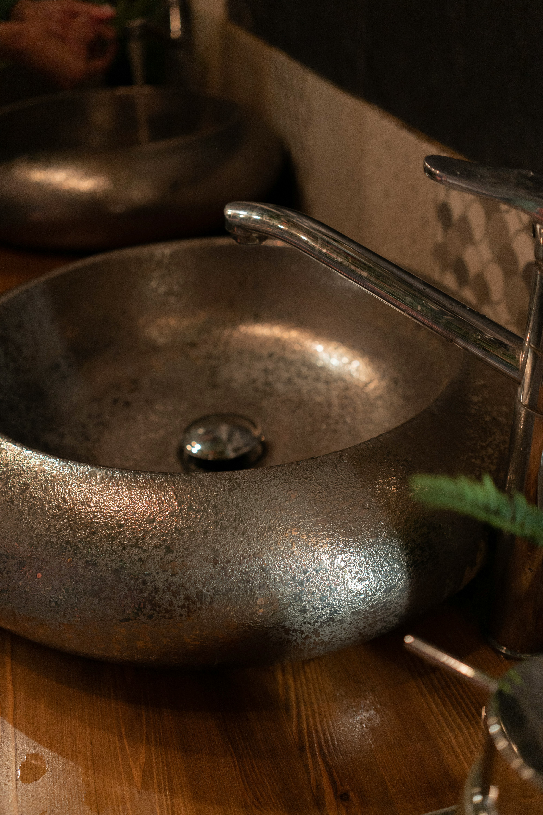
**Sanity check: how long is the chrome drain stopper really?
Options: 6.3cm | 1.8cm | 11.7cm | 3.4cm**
6.3cm

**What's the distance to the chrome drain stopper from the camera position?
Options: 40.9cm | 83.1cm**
83.1cm

